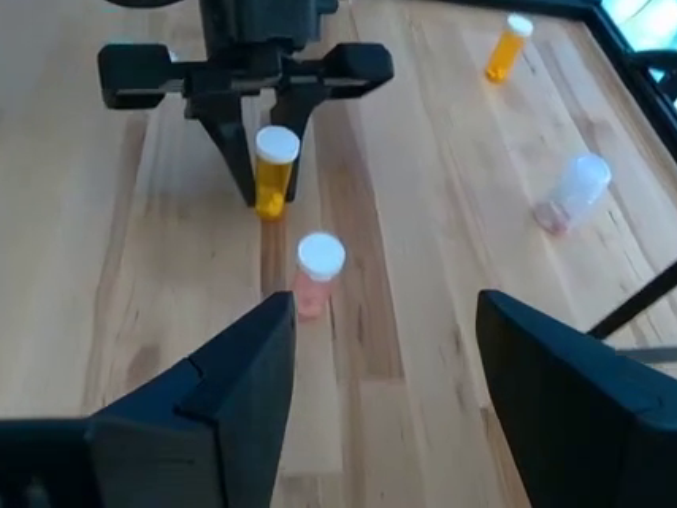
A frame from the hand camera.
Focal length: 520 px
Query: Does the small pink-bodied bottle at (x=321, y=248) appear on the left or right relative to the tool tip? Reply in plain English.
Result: Relative to the gripper, the small pink-bodied bottle at (x=321, y=248) is on the left.
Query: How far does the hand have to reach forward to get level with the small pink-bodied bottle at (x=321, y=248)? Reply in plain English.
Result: The approach depth from the fingertips to the small pink-bodied bottle at (x=321, y=248) is about 16.5 centimetres.
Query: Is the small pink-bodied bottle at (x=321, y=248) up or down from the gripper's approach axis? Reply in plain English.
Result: For pointing at the small pink-bodied bottle at (x=321, y=248), the required vertical shift in gripper coordinates is down.
